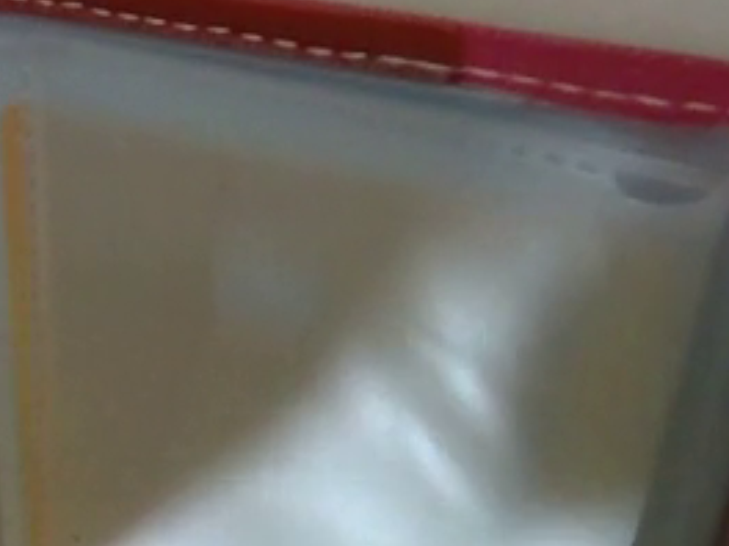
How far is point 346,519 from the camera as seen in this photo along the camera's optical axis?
0.297 ft

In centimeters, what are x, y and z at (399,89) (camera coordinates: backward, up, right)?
(-7.9, 1.3, 0.2)

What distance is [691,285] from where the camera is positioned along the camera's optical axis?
71 mm

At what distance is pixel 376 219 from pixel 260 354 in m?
0.017

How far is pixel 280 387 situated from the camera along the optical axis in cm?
9.0

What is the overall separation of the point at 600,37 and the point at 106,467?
6.0cm

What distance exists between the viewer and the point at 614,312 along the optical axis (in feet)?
0.242

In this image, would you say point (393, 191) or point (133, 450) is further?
point (133, 450)

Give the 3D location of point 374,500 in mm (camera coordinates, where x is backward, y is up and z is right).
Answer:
(-88, -19, 1)

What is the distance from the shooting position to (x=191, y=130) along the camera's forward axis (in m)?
0.087

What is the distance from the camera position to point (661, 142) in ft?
0.234

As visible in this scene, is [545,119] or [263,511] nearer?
[545,119]

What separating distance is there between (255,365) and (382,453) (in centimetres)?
1.3

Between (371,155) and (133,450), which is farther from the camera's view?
(133,450)

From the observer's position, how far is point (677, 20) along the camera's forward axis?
0.073 m

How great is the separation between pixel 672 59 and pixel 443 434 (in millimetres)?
31

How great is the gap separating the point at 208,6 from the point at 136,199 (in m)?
0.017

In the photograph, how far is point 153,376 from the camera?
0.317 ft

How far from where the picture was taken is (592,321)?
0.075 meters

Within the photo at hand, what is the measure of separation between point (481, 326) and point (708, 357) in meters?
0.015

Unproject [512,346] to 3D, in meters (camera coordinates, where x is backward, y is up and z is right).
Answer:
(-0.078, -0.005, 0.010)
